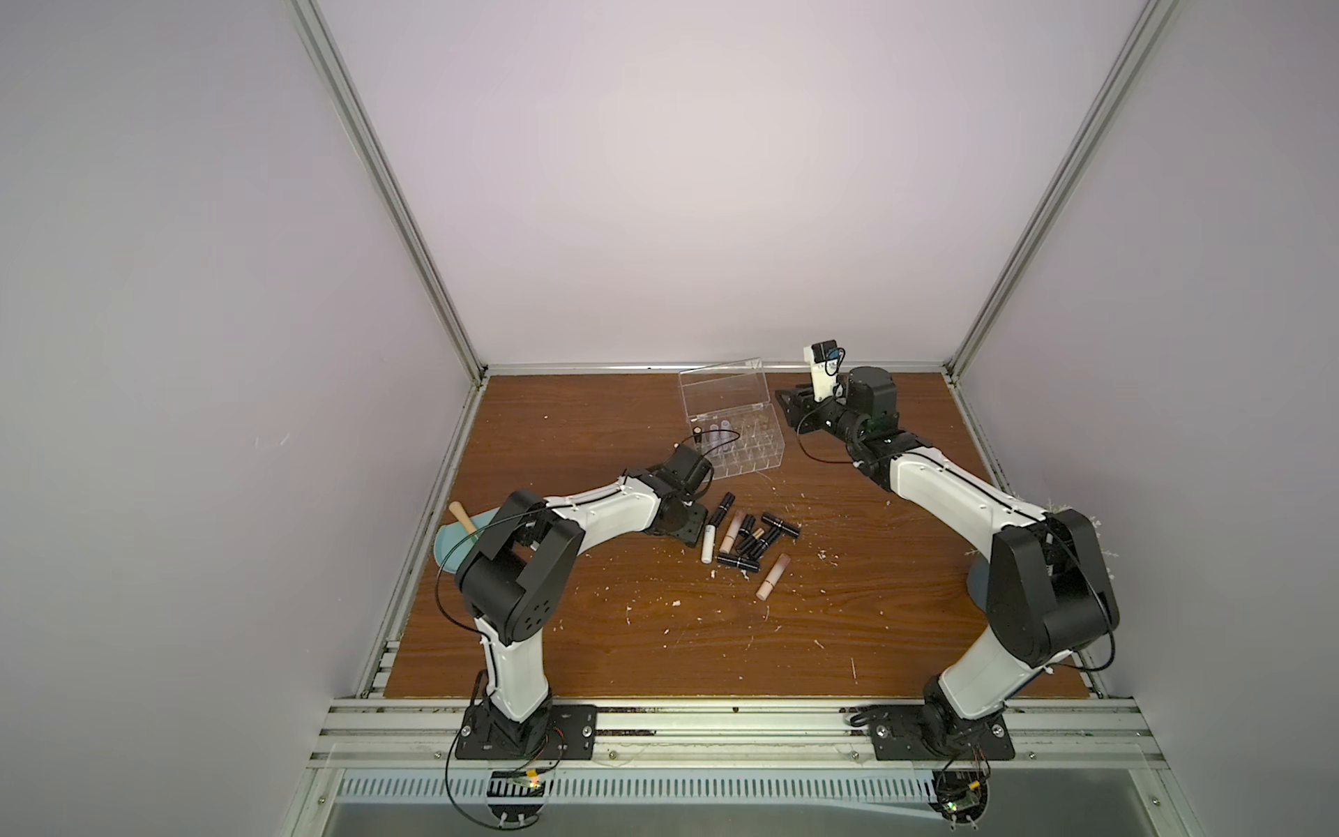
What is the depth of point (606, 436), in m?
1.115
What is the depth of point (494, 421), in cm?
115.4
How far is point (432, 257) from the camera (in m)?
1.044
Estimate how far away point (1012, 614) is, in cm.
47.7
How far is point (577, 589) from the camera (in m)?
0.894
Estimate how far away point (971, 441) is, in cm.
113.3
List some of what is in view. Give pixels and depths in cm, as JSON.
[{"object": "black lipstick", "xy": [728, 500], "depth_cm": 98.7}, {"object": "black lipstick", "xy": [755, 553], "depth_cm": 91.7}]
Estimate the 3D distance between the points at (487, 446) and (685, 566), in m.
0.519
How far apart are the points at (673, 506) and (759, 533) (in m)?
0.290
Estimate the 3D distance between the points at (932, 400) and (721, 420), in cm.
54.7
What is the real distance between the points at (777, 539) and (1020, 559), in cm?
51.4
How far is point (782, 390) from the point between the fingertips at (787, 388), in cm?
3.6
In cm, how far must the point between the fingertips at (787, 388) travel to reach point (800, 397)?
10.5
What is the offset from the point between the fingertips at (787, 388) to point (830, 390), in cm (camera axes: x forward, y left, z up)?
-9.7, -4.8, -0.9
